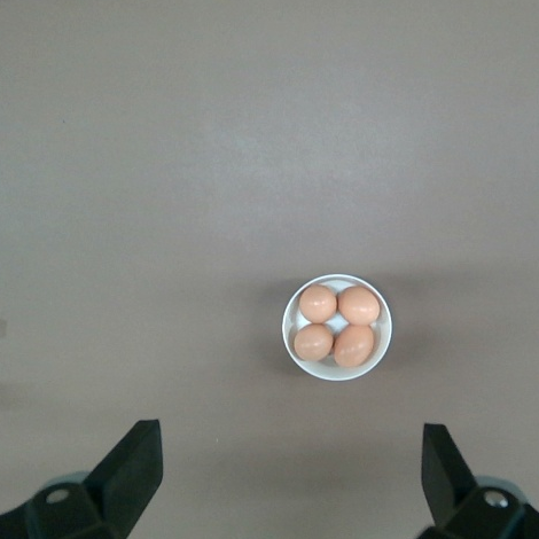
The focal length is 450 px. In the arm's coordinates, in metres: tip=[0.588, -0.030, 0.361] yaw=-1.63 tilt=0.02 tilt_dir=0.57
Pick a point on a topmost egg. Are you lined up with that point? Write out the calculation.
Topmost egg: pixel (318, 303)
Spot straight below the gripper: (315, 297)
Gap right in the image ~ 0.002 m
Gap up in the image ~ -0.007 m
Image right, in the arm's axes = (cos(yaw), sin(yaw)) = (cos(-1.63), sin(-1.63)) = (-0.059, -0.998)
Image up, in the arm's axes = (-sin(yaw), cos(yaw)) = (0.998, -0.059)
Move = gap right * image right + gap up * image up = 0.002 * (-0.059, -0.998) + (-0.007) * (0.998, -0.059) = (-0.007, -0.002) m
Target = tip + move = (0.588, -0.030) + (-0.007, -0.002) = (0.581, -0.032) m
Distance to move = sqrt((-0.007)**2 + (-0.002)**2) = 0.007 m
Lined up (within 0.02 m)? 0.007 < 0.02, so yes
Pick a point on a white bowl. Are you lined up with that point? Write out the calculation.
White bowl: pixel (326, 369)
Spot straight below the gripper: (315, 297)
Gap right in the image ~ 0.010 m
Gap up in the image ~ -0.087 m
Image right, in the arm's axes = (cos(yaw), sin(yaw)) = (cos(-1.63), sin(-1.63)) = (-0.059, -0.998)
Image up, in the arm's axes = (-sin(yaw), cos(yaw)) = (0.998, -0.059)
Move = gap right * image right + gap up * image up = 0.010 * (-0.059, -0.998) + (-0.087) * (0.998, -0.059) = (-0.087, -0.005) m
Target = tip + move = (0.588, -0.030) + (-0.087, -0.005) = (0.501, -0.035) m
Distance to move = sqrt((-0.087)**2 + (-0.005)**2) = 0.087 m
Lined up (within 0.02 m)? 0.087 >= 0.02, so no
